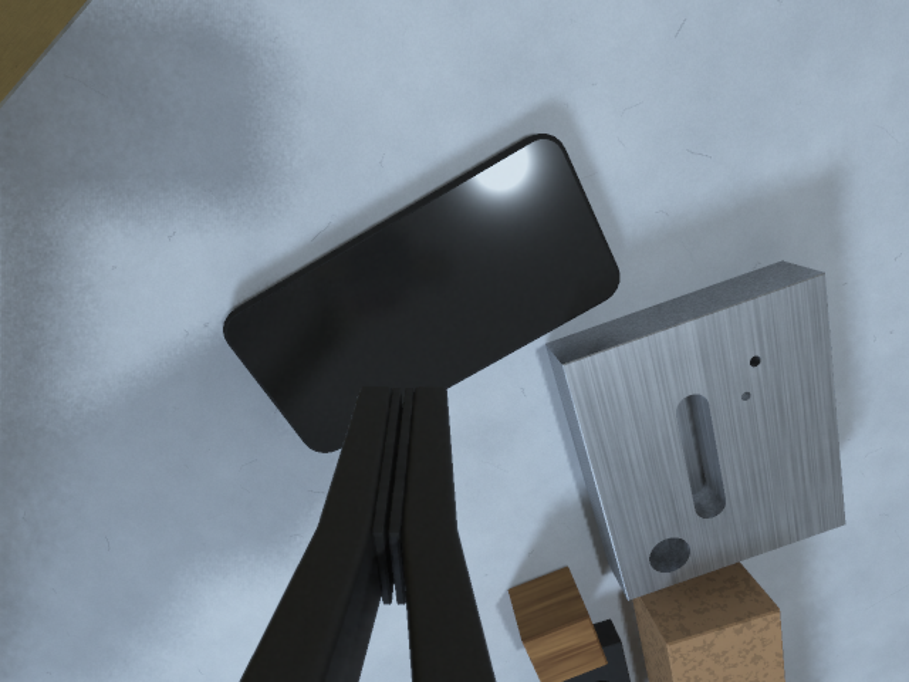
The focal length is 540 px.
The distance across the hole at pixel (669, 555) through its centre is 2.0 cm.
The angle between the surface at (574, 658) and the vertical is 90°.
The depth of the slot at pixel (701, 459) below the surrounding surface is 1.7 cm.
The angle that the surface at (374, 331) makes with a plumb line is 90°.
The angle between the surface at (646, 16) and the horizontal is 0°.
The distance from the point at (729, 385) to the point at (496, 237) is 11.3 cm.
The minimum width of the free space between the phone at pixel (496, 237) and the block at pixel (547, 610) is 11.5 cm.
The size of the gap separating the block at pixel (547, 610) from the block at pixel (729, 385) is 1.9 cm.
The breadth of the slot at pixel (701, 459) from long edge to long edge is 1.4 cm.
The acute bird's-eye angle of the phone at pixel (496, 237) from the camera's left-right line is 29°.
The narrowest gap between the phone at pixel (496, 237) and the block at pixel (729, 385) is 0.7 cm.
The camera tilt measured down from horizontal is 70°.
